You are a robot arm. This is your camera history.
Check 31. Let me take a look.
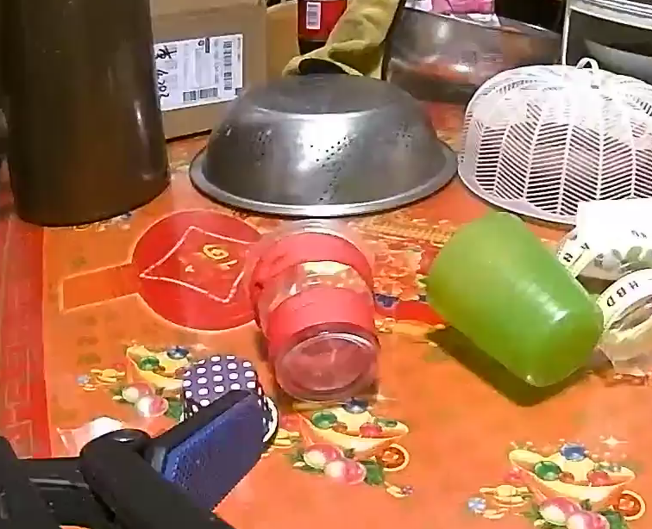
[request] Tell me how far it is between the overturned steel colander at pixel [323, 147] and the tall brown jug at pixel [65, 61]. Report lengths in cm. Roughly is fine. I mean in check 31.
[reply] 23 centimetres
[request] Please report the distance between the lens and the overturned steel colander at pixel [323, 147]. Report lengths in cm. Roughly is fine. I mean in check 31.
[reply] 52 centimetres
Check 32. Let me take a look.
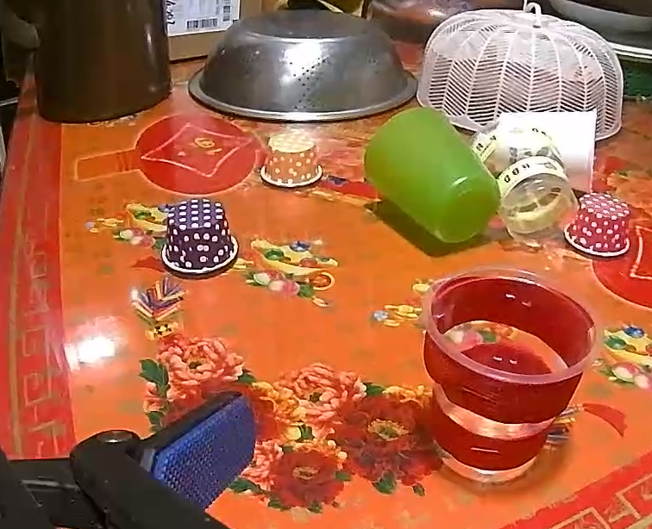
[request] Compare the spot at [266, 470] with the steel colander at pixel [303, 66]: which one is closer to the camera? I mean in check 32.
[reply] the spot at [266, 470]
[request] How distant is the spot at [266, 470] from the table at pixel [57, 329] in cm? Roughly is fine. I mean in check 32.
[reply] 16 centimetres
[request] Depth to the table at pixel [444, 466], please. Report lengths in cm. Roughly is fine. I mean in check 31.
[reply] 29 centimetres
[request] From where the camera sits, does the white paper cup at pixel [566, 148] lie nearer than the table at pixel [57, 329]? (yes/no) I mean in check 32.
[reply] no
